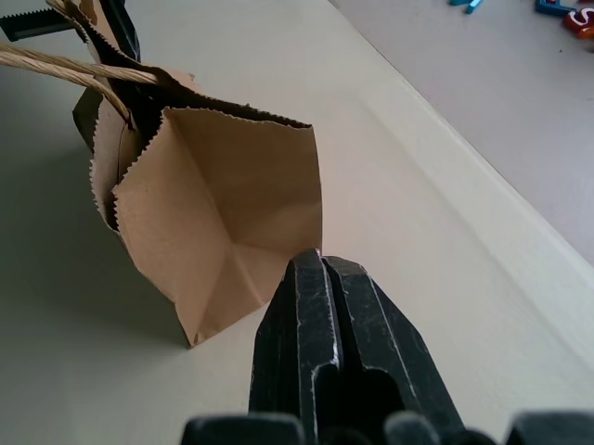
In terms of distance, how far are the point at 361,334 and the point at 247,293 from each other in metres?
0.141

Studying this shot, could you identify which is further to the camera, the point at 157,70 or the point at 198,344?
the point at 198,344

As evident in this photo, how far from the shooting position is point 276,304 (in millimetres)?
73

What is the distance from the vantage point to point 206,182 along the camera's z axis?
0.163 metres

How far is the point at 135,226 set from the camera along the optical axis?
4.93 inches

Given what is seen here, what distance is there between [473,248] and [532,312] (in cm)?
4.9

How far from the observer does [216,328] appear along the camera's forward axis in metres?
0.199

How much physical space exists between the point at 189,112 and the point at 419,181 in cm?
18.2

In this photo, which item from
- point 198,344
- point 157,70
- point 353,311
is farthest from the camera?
point 198,344

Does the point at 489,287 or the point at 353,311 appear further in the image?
the point at 489,287

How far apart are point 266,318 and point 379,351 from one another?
2.3 centimetres

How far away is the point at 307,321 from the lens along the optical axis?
64mm

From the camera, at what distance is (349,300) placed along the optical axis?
0.226 feet

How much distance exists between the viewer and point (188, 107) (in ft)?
0.438

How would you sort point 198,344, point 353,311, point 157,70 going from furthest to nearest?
point 198,344, point 157,70, point 353,311

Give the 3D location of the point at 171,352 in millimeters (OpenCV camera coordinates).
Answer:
(-65, 70, 196)

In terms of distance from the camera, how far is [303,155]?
0.153 metres

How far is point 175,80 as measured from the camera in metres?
0.121

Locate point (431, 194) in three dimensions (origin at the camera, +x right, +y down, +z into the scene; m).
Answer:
(0.098, -0.020, 0.257)

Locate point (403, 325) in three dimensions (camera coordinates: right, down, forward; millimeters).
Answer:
(20, 19, 67)

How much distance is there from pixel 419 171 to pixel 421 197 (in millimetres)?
23
